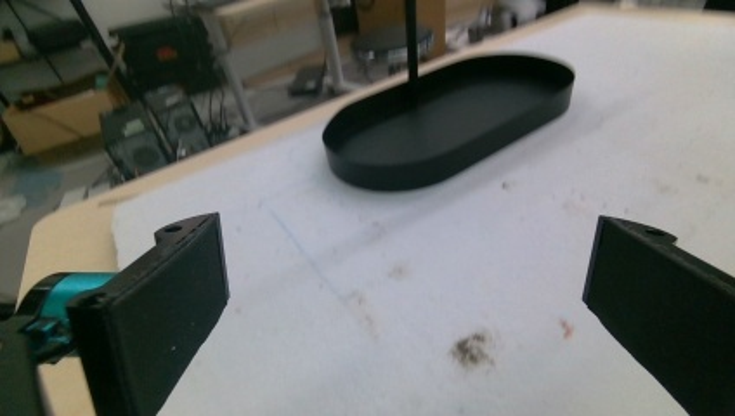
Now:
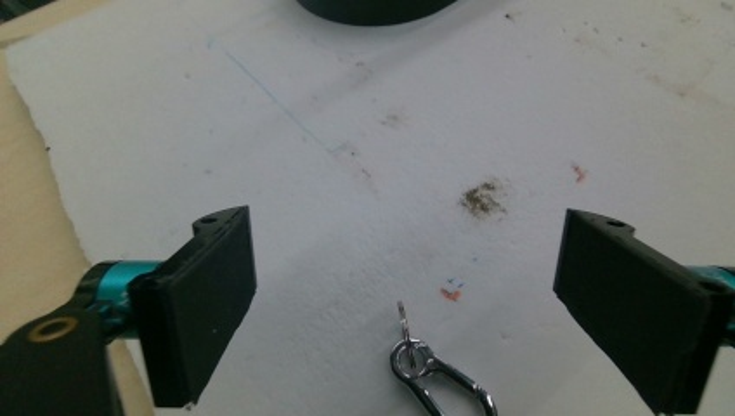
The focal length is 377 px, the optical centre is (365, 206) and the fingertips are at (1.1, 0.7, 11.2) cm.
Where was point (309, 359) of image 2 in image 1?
out of view
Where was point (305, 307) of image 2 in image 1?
out of view
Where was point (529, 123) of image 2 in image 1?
[519, 279]
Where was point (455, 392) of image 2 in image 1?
out of view
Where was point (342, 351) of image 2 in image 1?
out of view
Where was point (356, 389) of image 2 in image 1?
out of view
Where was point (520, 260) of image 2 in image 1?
[505, 414]
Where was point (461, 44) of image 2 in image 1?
[463, 207]
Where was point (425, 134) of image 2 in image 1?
[425, 285]
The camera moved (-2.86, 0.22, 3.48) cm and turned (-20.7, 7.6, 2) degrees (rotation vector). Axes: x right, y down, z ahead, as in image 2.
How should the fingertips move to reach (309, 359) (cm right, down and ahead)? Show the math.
In image 1: out of view, so can't triangulate
Depth by eye ≈ 15.8 cm
Right of the camera = (x − centre x) × depth ÷ focal length = (309 − 365) × 15.8 ÷ 377 = -2.3 cm
Down from the camera = (y − centre y) × depth ÷ focal length = (359 − 206) × 15.8 ÷ 377 = 6.4 cm
From the fingertips = (right, down, depth) − fingertips = (-2.3, 6.4, 15.8) − (1.1, 0.7, 11.2) = (-3.4, 5.7, 4.6) cm
If I closed now, would that point be between the fingertips? no
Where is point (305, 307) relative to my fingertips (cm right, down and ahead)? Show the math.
In image 1: out of view, so can't triangulate
Depth by eye ≈ 17.0 cm
Right of the camera = (x − centre x) × depth ÷ focal length = (305 − 365) × 17.0 ÷ 377 = -2.7 cm
Down from the camera = (y − centre y) × depth ÷ focal length = (307 − 206) × 17.0 ÷ 377 = 4.6 cm
From the fingertips = (right, down, depth) − fingertips = (-2.7, 4.6, 17.0) − (1.1, 0.7, 11.2) = (-3.8, 3.9, 5.8) cm
If I closed now, would that point be between the fingertips? no
